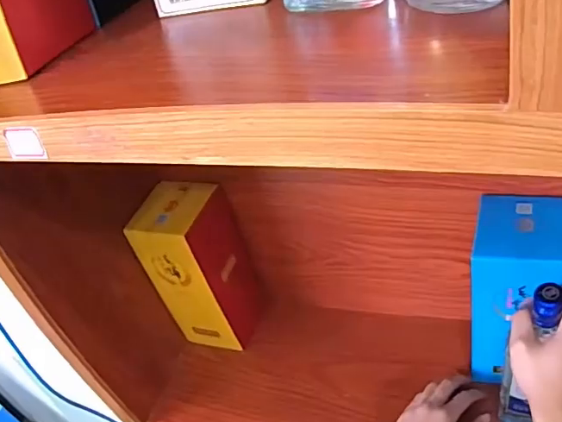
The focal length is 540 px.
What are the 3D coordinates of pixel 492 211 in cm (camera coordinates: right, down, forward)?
(21.5, 0.1, 51.4)

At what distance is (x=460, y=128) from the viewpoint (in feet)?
0.70

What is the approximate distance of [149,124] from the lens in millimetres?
283

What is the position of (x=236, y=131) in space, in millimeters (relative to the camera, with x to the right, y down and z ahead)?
(-22, -39, 261)

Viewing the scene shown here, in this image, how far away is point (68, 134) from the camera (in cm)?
31.1

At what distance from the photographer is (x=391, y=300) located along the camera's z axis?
73.8 centimetres

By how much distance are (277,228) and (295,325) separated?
0.16m

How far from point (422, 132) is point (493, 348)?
42.3cm

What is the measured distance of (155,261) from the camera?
2.219 ft

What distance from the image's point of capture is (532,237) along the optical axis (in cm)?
47.9

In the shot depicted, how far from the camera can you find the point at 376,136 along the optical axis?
0.761ft

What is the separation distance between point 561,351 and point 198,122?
355mm

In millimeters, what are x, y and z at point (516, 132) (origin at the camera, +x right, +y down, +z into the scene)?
(96, -33, 204)

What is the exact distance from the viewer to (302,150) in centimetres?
25.2

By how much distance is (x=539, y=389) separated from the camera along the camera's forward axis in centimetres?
40.8
